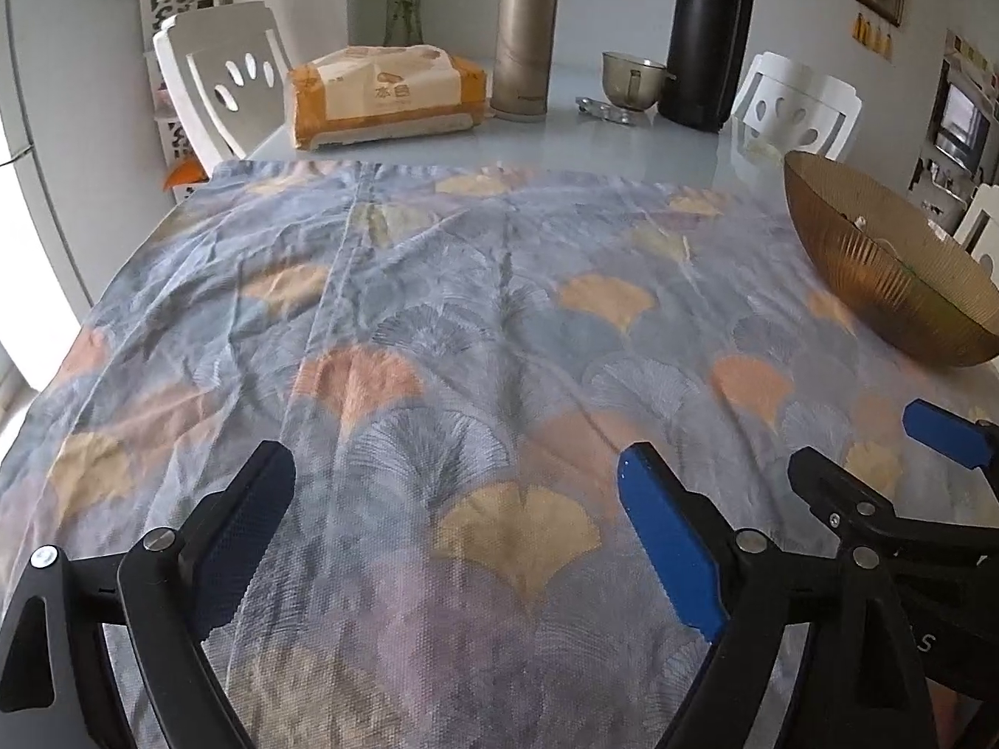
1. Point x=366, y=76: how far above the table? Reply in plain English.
Its height is 6.3 cm.
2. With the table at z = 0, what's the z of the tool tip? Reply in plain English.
The drop is 3.2 cm.
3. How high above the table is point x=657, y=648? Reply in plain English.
Its height is 0.0 cm.
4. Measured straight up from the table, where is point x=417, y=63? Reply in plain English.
It's 7.0 cm up.
